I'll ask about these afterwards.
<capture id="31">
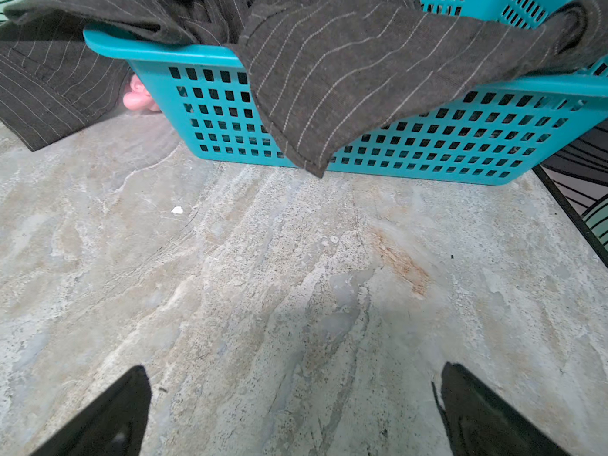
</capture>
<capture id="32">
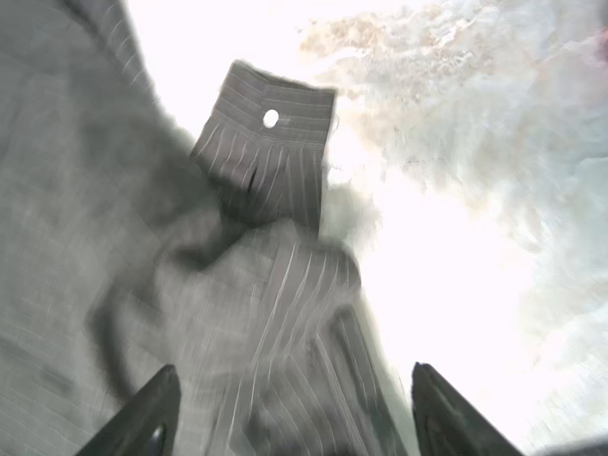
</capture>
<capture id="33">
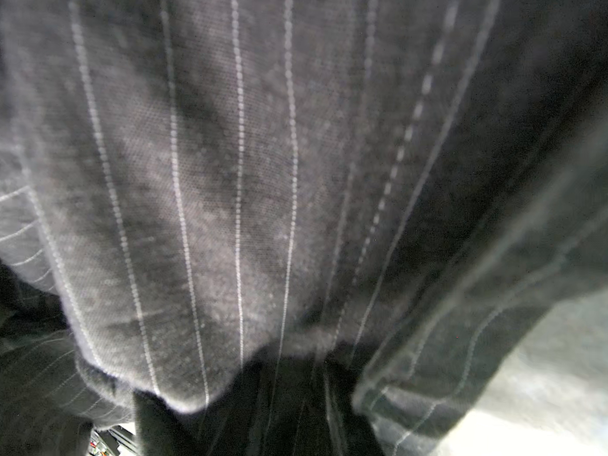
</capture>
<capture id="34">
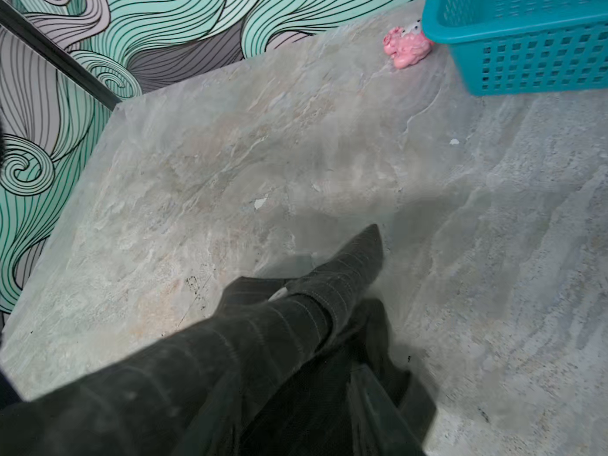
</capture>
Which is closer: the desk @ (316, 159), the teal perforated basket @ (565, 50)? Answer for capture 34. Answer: the teal perforated basket
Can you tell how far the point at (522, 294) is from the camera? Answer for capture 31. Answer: approx. 8 in
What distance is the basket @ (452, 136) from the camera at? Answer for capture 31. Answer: approx. 8 in
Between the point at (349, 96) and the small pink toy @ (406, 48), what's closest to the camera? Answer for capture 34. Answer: the small pink toy @ (406, 48)
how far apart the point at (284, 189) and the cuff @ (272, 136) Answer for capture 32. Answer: approx. 2 in
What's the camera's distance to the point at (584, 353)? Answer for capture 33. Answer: approx. 3 in
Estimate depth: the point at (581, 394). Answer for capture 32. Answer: approx. 10 in
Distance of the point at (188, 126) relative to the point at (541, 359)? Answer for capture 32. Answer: approx. 14 in
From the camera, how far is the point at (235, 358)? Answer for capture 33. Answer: approx. 4 in
